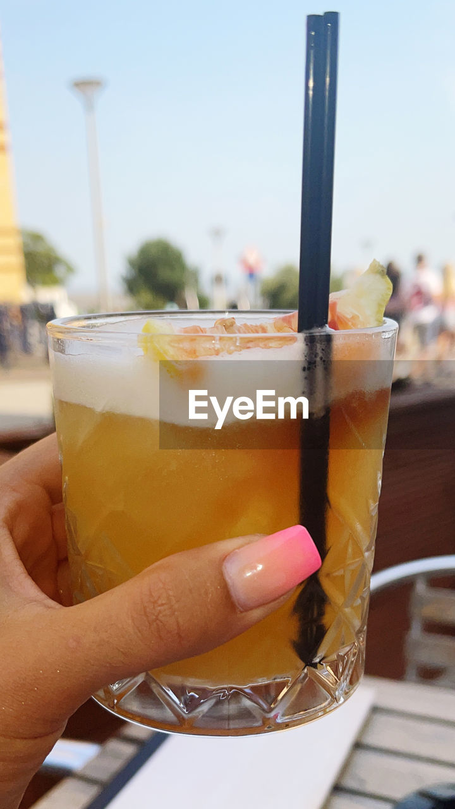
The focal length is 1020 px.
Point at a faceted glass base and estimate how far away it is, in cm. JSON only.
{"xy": [237, 699], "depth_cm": 25.6}
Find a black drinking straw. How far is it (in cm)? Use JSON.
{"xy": [318, 308], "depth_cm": 24.5}
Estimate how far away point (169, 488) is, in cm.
24.6
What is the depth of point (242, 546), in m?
0.239
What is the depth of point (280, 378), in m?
0.236
